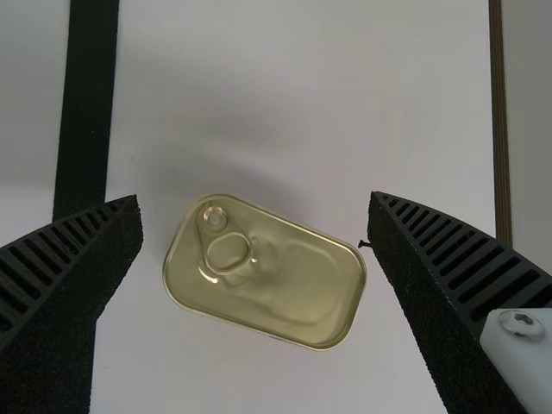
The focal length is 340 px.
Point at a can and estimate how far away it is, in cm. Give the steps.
Position in the image: (244, 266)
Edge pixels: (175, 237), (355, 313)
Apparent span = √((355 − 175)² + (313 − 237)²) = 195 px
True span ≈ 12.7 cm
Depth = focal length × true span ÷ apparent span = 340 × 12.7 ÷ 195 = 22.1 cm
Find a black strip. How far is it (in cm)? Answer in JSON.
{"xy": [83, 150], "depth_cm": 18.1}
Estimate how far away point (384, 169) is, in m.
0.24
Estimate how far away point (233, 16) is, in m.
0.21
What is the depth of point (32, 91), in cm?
17.6
